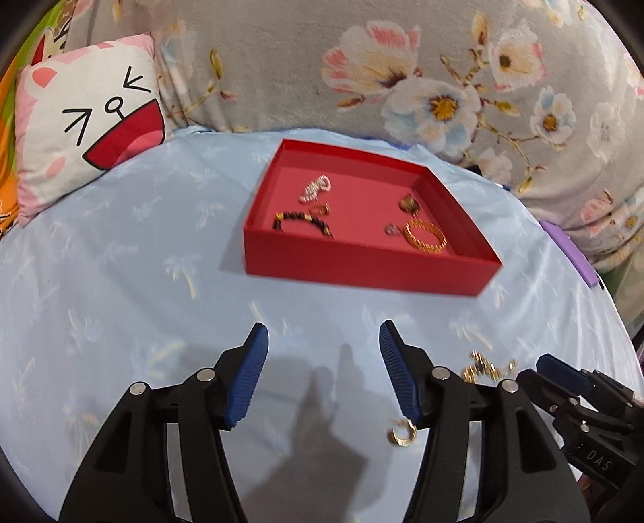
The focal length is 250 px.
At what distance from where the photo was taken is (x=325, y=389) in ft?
0.464

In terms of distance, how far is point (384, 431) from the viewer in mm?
124

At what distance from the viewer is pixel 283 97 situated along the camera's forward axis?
42.0 centimetres

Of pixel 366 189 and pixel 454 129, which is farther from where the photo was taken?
pixel 454 129

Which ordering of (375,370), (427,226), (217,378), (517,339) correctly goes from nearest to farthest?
(217,378) → (375,370) → (517,339) → (427,226)

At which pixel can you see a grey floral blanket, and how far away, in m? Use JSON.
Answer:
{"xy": [403, 60], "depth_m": 0.337}

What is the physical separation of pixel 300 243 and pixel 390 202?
0.215 meters

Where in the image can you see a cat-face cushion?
(89, 121)

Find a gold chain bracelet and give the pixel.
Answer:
(426, 237)

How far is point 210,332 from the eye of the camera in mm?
154

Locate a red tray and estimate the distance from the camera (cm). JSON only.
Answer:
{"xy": [362, 270], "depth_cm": 19.6}

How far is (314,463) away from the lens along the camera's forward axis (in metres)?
0.104

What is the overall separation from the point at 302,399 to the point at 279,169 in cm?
29.9

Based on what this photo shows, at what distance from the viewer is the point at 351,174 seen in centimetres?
37.8

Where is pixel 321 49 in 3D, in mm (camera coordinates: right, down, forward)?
(-1, -392, 334)

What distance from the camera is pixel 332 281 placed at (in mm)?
206

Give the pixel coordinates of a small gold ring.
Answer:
(401, 431)

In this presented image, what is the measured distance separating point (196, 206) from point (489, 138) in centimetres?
61.3

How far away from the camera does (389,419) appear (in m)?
0.130

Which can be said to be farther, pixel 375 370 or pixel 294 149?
pixel 294 149

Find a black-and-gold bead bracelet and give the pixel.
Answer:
(303,221)

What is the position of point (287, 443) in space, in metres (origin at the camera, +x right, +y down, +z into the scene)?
(-0.020, 0.103, 0.111)

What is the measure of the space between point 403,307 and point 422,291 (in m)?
0.030
